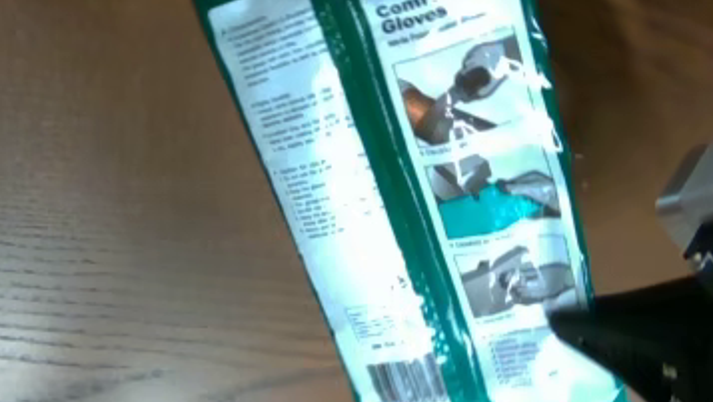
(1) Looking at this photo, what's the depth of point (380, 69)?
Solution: It's 26.0 centimeters away.
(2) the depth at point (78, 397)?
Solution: Depth: 30.1 centimeters.
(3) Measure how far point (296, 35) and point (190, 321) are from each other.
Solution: Roughly 15.2 centimeters in a straight line.
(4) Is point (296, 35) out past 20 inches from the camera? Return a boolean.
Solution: False
